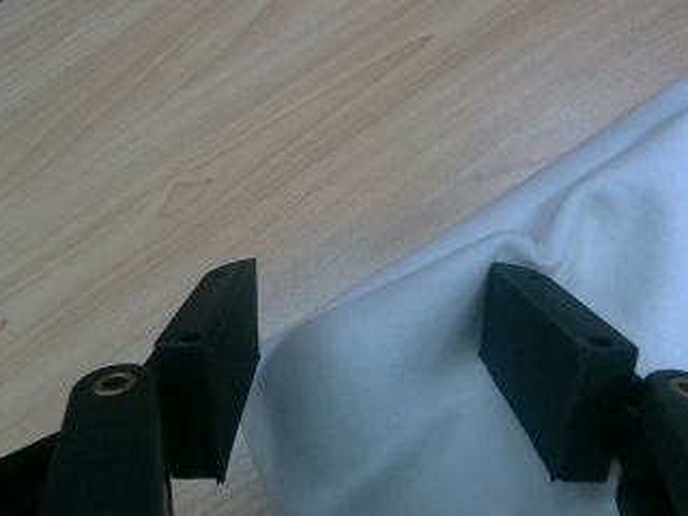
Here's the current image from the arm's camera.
Tell me the distance from the camera to pixel (330, 224). In centimetres, please.
Answer: The camera is 14.2 cm from pixel (330, 224).
Camera distance of pixel (69, 297), in centimetres?
Answer: 15.2 cm from the camera.
Depth to pixel (115, 317), please. In centimetres, please.
Answer: It's roughly 14.5 cm from the lens.
Straight-line distance, pixel (69, 297) to pixel (115, 317), in centimetres?
Answer: Approximately 2.1 cm.
